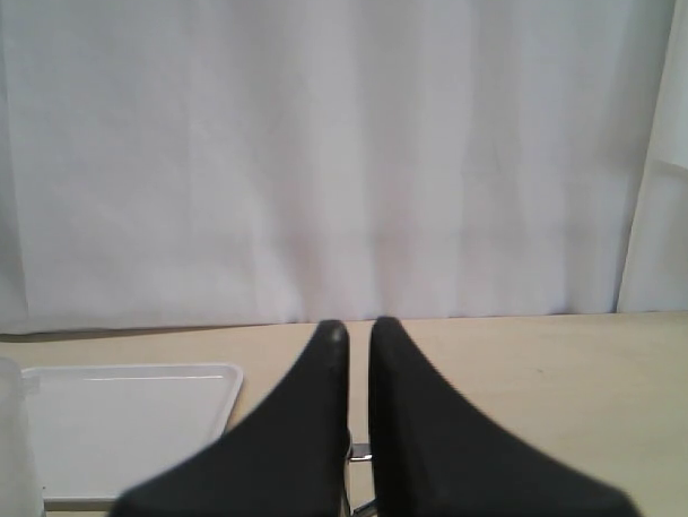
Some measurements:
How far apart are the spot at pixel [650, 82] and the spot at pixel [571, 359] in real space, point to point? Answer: Around 0.329 m
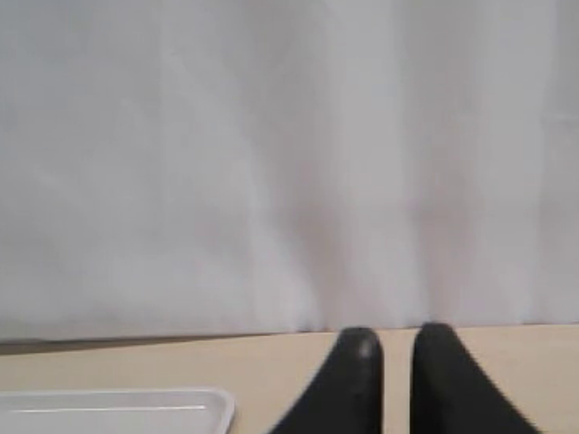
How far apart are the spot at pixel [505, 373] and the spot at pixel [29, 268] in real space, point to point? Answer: Around 0.416 m
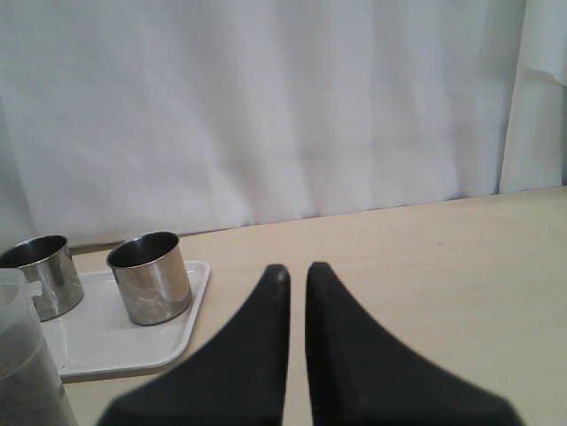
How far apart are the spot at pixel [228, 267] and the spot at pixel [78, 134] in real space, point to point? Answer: Around 0.298 m
